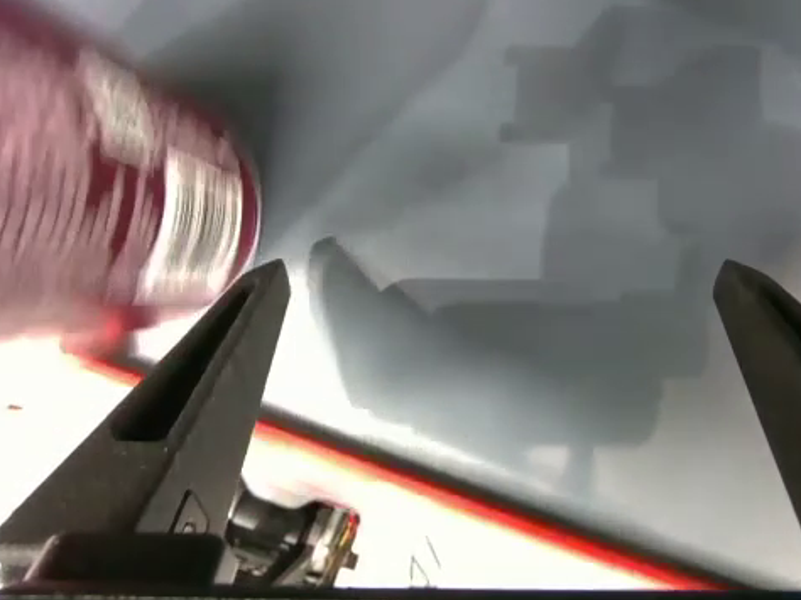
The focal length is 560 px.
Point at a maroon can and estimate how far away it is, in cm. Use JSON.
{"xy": [68, 181], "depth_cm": 8.7}
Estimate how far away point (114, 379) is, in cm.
16.1
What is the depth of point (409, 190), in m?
0.151
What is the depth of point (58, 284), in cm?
9.2
